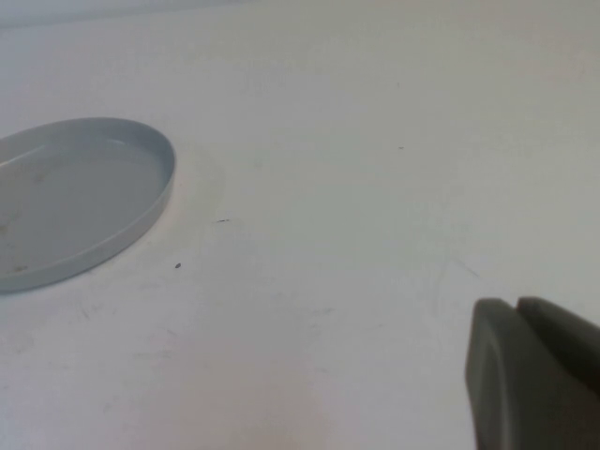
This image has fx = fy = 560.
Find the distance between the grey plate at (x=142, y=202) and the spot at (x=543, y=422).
About 0.346 meters
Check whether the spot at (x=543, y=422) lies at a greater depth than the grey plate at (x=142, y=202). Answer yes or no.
No
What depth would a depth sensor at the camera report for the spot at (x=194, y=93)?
About 0.513 meters
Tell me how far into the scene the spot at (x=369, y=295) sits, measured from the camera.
About 0.308 meters
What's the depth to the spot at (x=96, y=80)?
About 0.551 meters
